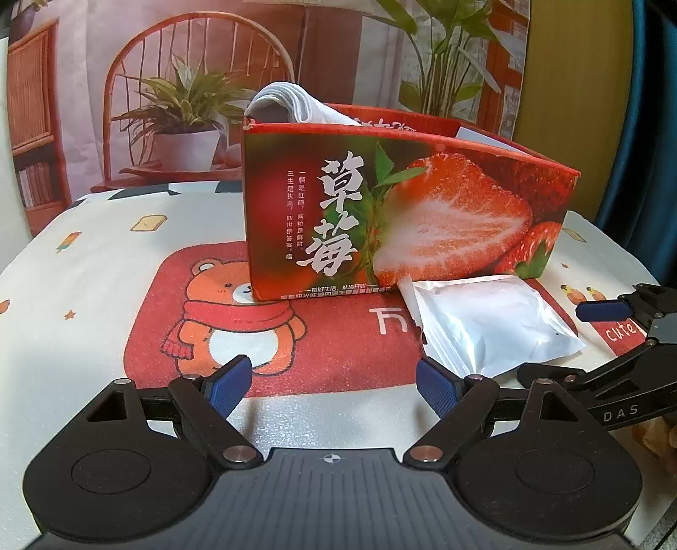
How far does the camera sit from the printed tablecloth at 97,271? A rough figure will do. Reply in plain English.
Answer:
The estimated depth of the printed tablecloth at 97,271 from the camera is 25 cm.
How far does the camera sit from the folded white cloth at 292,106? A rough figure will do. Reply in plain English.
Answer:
The estimated depth of the folded white cloth at 292,106 from the camera is 18 cm.
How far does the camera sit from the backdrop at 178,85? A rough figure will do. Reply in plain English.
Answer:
The estimated depth of the backdrop at 178,85 from the camera is 46 cm.
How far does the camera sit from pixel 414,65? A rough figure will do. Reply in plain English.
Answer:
The estimated depth of pixel 414,65 from the camera is 54 cm.
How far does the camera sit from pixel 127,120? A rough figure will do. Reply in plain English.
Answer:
The estimated depth of pixel 127,120 from the camera is 47 cm.
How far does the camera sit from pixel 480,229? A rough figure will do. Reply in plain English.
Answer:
The estimated depth of pixel 480,229 from the camera is 24 cm.
